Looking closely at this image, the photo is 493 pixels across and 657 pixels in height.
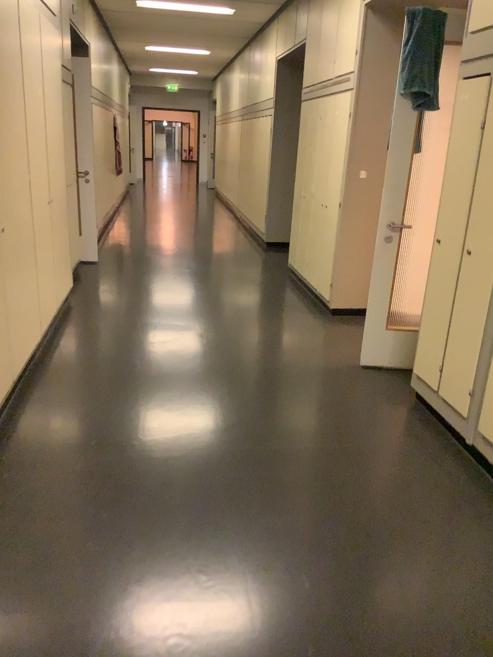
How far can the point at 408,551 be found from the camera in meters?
2.05

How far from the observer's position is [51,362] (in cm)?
347

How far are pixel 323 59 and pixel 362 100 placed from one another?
715 millimetres

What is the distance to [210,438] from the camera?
9.00ft

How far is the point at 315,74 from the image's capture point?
4.91 meters

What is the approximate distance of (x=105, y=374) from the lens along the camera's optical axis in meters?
3.37

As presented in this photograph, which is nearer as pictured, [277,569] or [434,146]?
[277,569]

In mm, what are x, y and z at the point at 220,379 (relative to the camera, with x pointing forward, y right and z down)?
(3400, -154, 365)

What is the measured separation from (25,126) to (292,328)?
7.75ft

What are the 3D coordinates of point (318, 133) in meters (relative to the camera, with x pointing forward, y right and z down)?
(4.93, 0.66, -1.69)

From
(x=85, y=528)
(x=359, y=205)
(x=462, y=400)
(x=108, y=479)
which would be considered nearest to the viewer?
(x=85, y=528)

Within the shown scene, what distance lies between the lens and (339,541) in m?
2.08

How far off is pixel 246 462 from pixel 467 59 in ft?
7.14

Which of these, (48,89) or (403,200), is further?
(48,89)

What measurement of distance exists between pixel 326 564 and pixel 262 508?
37 cm

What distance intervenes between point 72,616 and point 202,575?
1.43 ft

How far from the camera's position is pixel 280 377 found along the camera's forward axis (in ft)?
11.4

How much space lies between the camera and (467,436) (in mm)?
2645

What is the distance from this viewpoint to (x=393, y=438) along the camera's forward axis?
2.84 m

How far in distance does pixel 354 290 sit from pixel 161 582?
3.30 metres

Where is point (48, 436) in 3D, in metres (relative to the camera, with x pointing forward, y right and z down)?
(2.67, -0.96, 0.56)

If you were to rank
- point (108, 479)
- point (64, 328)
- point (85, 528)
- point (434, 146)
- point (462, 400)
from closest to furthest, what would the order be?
point (85, 528) → point (108, 479) → point (462, 400) → point (434, 146) → point (64, 328)

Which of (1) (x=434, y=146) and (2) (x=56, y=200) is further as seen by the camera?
(2) (x=56, y=200)
